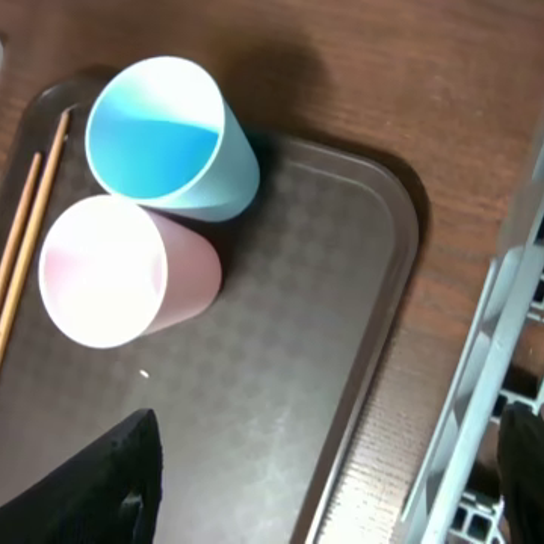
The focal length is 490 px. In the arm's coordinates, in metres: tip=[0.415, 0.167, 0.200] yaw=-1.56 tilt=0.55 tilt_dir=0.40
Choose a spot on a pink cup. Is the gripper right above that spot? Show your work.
Pink cup: pixel (121, 309)
Spot straight below the gripper: (414, 353)
Error right in the picture ≈ -0.145 m
Error up in the picture ≈ 0.027 m
Picture right, in the arm's axes = (cos(yaw), sin(yaw)) = (cos(-1.56), sin(-1.56)) = (0.011, -1.000)
Picture up, in the arm's axes = (-sin(yaw), cos(yaw)) = (1.000, 0.011)
Move = error right * picture right + error up * picture up = -0.145 * (0.011, -1.000) + 0.027 * (1.000, 0.011) = (0.025, 0.145) m
Target = tip + move = (0.415, 0.167) + (0.025, 0.145) = (0.440, 0.312) m
Distance to move = sqrt(0.025^2 + 0.145^2) = 0.147 m
Lined up (within 0.02 m)? 0.147 >= 0.02, so no
